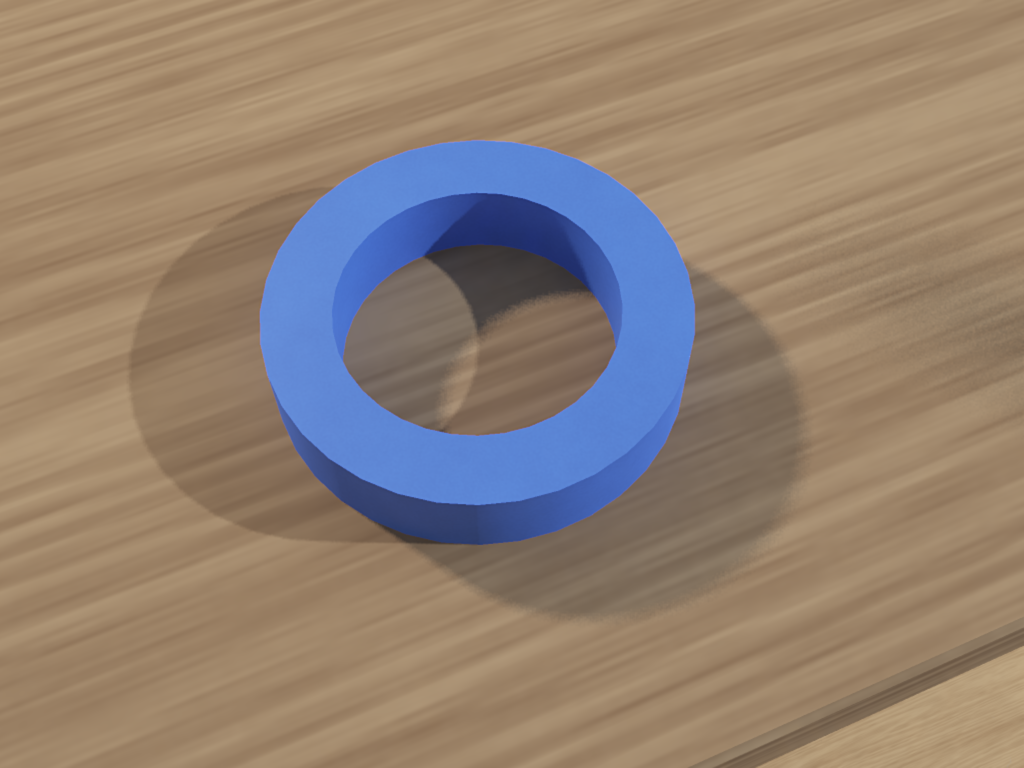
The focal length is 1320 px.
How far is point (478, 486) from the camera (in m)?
0.32
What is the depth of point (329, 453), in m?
0.33
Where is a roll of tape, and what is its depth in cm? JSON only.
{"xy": [467, 211], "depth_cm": 37.2}
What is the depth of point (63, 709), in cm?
31.7
